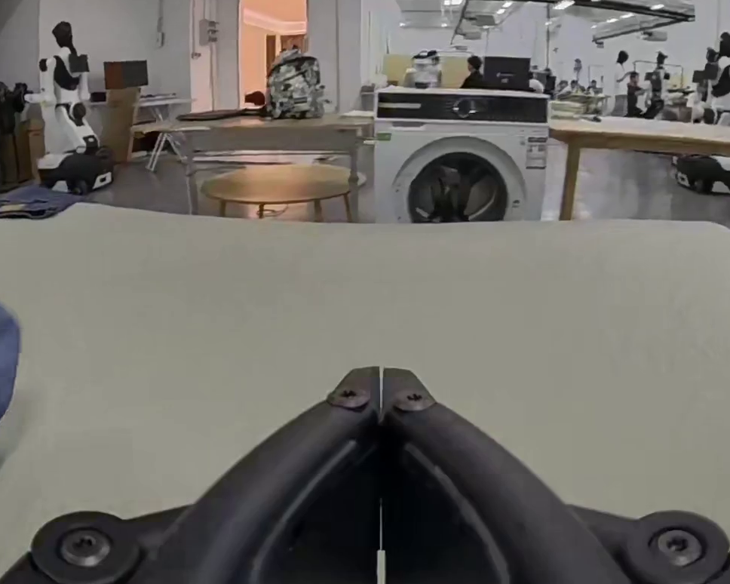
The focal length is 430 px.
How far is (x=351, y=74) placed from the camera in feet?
18.626

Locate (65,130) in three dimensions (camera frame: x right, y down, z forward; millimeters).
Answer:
(-2743, -1272, 3069)

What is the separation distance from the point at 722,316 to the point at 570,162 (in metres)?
1.002

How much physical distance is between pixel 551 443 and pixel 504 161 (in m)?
1.144

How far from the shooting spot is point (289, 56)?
150.3 cm

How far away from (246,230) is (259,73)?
6391 millimetres

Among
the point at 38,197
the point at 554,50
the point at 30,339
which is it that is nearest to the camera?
the point at 30,339

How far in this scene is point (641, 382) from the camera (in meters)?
0.427

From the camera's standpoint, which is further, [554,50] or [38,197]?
[554,50]

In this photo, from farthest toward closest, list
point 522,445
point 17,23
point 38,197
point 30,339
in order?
1. point 17,23
2. point 38,197
3. point 30,339
4. point 522,445

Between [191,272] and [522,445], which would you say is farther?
[191,272]

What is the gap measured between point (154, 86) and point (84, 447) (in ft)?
21.184

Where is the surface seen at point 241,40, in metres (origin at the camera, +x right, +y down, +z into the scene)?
(-1.993, -3.810, 5.672)

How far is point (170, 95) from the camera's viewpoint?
17.392 ft

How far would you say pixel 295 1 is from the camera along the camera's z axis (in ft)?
17.889

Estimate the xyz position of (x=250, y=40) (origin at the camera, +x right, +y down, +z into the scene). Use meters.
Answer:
(-1.904, -3.933, 5.867)

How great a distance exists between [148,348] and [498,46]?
322.97 inches

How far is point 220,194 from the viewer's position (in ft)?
5.549

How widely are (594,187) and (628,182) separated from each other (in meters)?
0.518

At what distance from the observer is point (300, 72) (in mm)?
1494

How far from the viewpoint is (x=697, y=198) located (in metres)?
3.170

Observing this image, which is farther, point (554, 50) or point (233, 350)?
point (554, 50)

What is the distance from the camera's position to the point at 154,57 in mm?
5105
